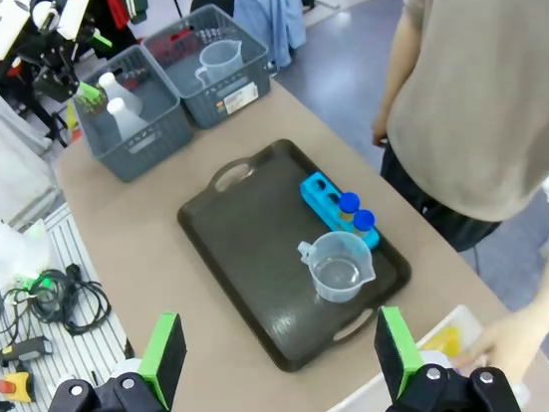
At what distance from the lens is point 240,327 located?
62.2 cm

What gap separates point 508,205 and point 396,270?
265 millimetres

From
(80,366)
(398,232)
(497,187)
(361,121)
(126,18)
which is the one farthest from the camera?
(361,121)

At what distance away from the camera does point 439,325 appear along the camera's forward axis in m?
0.505

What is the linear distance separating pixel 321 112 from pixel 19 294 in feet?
5.552

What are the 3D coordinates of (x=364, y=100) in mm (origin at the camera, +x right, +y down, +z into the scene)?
(511, -608, 1971)

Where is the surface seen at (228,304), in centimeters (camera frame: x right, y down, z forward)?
(-8.4, 18.0, 64.4)

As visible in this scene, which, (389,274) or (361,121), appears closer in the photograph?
(389,274)

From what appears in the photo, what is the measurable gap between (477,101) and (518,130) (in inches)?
3.14

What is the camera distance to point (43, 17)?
32.7 cm

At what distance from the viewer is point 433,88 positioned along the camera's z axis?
56.2 cm

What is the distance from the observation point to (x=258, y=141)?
79.7 cm

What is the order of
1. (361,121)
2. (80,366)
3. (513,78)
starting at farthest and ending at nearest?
1. (361,121)
2. (80,366)
3. (513,78)

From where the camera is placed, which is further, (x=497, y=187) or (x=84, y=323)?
(x=84, y=323)

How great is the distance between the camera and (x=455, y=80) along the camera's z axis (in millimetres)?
503

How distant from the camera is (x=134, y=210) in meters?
0.768

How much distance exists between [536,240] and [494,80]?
140.5cm

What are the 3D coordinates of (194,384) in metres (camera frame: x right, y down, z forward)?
(-0.143, 0.320, 0.585)

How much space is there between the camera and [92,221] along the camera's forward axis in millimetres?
773

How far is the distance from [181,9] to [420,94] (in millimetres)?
2734

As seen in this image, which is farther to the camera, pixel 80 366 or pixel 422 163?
pixel 80 366

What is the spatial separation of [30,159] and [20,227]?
0.422m

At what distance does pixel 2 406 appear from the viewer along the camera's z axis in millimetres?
592
